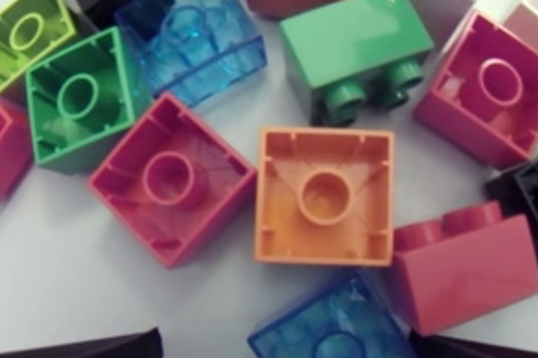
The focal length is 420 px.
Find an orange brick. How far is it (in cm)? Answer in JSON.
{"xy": [327, 165], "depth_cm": 10.2}
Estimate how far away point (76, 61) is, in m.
0.10
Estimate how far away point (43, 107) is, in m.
0.10
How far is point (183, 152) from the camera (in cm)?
11.2
